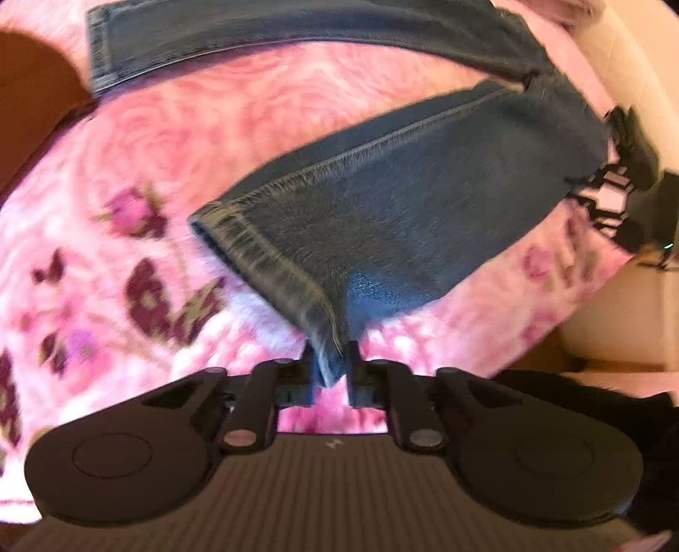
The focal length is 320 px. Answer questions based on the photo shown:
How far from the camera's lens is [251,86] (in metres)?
0.211

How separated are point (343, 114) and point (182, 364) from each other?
220 mm

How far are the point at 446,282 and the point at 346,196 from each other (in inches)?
3.92

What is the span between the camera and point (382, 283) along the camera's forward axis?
209 millimetres

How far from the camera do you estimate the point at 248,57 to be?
0.701ft

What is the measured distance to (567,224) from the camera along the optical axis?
0.329 m

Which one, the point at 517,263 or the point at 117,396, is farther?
the point at 517,263

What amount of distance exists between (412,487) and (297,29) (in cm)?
33.9

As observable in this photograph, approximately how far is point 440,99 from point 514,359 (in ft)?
0.882

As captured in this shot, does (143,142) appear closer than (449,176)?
Yes

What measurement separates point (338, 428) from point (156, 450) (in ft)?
0.491

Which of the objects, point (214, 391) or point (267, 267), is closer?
point (214, 391)

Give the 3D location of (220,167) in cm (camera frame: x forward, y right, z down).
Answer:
(19.4, -7.9, -7.6)

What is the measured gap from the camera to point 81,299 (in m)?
0.143

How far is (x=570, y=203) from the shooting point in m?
0.343

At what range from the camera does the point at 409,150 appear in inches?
9.48

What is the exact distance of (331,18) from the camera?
0.251m

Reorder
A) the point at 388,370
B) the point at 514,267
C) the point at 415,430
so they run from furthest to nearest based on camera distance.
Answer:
the point at 514,267 > the point at 388,370 > the point at 415,430

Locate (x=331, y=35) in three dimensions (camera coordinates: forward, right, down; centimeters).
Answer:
(24.6, -0.7, -24.2)

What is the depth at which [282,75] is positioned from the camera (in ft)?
0.729

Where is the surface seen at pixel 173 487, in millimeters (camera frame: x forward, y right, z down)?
(42, -30, 38)

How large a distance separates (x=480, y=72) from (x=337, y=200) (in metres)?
0.313

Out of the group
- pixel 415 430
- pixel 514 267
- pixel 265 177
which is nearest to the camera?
pixel 415 430
